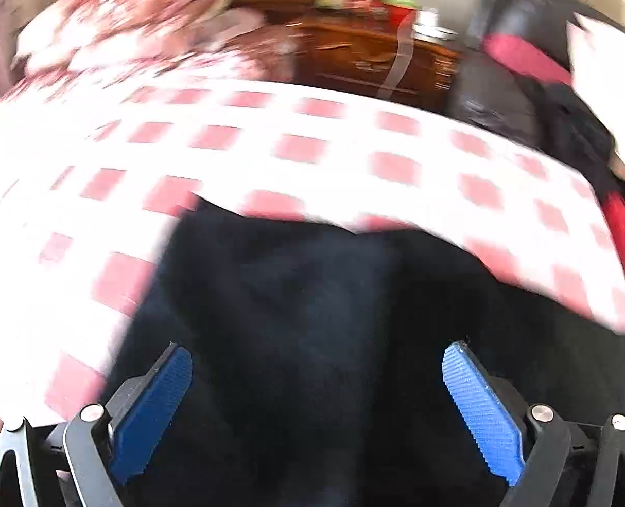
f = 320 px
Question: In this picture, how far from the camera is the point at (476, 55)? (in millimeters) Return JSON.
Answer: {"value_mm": 779}

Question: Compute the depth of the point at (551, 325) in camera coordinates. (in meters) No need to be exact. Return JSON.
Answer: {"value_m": 0.22}

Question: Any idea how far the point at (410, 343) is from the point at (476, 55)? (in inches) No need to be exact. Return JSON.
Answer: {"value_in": 40}

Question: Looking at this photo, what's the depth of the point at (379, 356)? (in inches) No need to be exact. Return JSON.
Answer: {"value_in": 8}

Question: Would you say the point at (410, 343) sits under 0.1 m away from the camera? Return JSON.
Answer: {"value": false}

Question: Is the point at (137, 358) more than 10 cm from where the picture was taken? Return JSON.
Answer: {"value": true}

